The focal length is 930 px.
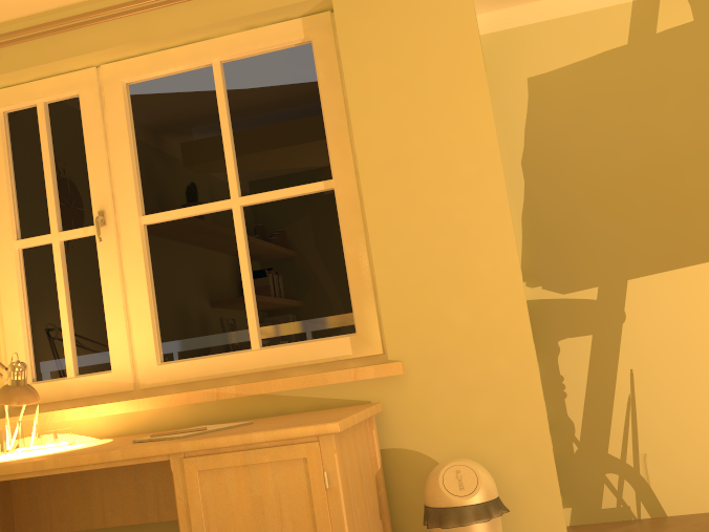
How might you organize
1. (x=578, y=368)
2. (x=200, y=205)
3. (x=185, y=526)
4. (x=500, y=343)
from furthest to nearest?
(x=578, y=368), (x=200, y=205), (x=500, y=343), (x=185, y=526)

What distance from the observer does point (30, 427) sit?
10.2 feet

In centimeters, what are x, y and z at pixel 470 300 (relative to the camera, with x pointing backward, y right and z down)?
(-300, 37, 11)

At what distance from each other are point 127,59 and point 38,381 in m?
1.26

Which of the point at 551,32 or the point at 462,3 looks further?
the point at 551,32

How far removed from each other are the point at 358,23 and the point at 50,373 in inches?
67.0

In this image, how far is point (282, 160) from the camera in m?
3.32

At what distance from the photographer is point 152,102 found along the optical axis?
3426mm

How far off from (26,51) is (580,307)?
2.62 meters

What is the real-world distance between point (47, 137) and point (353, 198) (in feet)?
4.02

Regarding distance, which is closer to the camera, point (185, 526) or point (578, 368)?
point (185, 526)

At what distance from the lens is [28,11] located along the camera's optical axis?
338cm

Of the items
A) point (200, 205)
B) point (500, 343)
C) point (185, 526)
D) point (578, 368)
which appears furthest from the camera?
point (578, 368)

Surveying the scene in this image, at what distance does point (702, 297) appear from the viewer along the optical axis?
421 centimetres

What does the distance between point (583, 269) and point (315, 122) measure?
1640 millimetres

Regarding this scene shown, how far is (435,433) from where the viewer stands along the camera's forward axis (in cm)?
300

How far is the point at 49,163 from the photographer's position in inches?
137

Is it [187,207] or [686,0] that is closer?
[187,207]

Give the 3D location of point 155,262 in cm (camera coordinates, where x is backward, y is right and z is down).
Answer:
(-338, -73, -1)

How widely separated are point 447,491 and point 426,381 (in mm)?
421

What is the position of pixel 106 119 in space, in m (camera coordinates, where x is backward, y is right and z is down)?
(-3.45, -0.94, -0.55)

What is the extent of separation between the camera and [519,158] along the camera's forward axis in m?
4.40

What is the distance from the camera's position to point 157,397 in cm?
313
